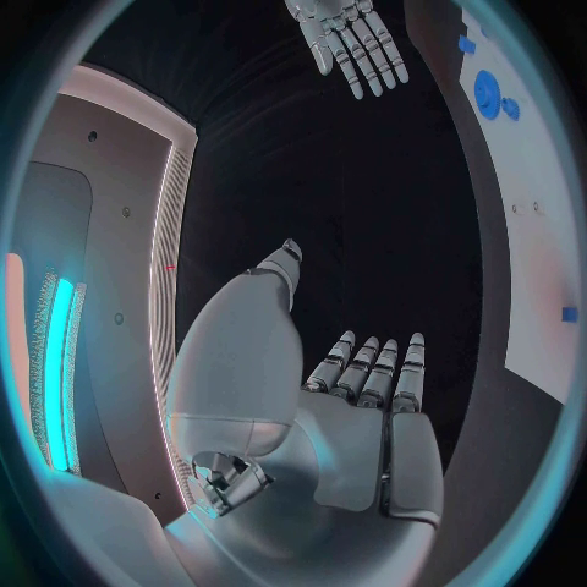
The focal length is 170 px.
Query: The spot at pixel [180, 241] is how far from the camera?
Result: Somewhere near 115.0 cm.
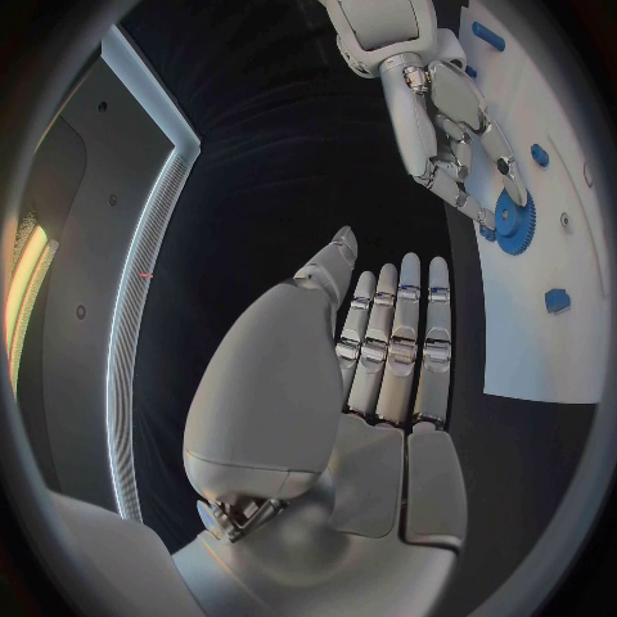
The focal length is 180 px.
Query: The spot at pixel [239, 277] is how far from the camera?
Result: Somewhere near 77.6 cm.
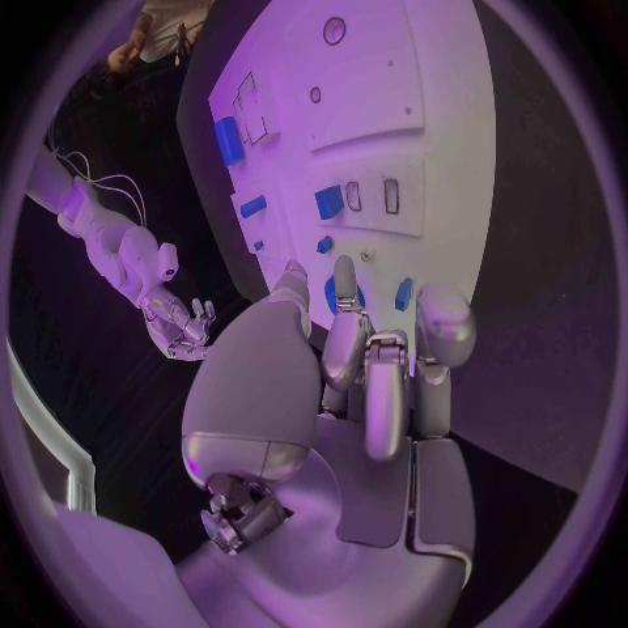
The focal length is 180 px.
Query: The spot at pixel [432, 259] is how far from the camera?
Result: Somewhere near 13.6 cm.
